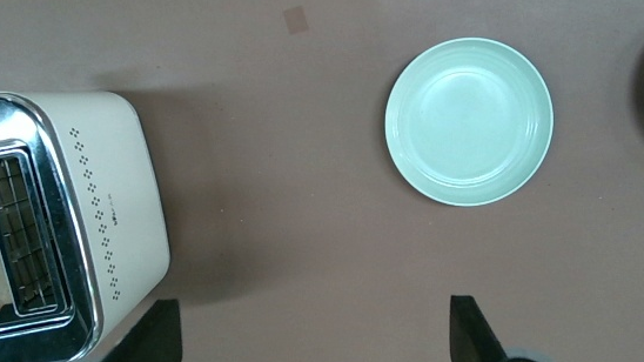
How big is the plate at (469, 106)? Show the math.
Real size ≈ 19.9 cm
Opposite edges: (469, 38), (469, 205)
Size in the image = 205 - 38 = 167 px
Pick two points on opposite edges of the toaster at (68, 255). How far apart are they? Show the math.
Real size ≈ 24.3 cm
Opposite edges: (68, 93), (68, 360)
Size in the image = 360 - 93 = 267 px
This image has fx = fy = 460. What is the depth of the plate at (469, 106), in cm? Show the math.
Depth = focal length * real size / size in the image = 460 * 19.9 / 167 = 54.8 cm
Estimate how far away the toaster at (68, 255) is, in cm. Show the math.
Depth = focal length * real size / size in the image = 460 * 24.3 / 267 = 41.9 cm
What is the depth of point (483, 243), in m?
0.572
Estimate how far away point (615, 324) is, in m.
0.582
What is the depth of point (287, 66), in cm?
55.1
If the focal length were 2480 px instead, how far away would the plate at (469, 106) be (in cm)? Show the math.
Depth = focal length * real size / size in the image = 2480 * 19.9 / 167 = 295.5 cm
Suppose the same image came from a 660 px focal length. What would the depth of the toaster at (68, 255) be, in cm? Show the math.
Depth = focal length * real size / size in the image = 660 * 24.3 / 267 = 60.1 cm
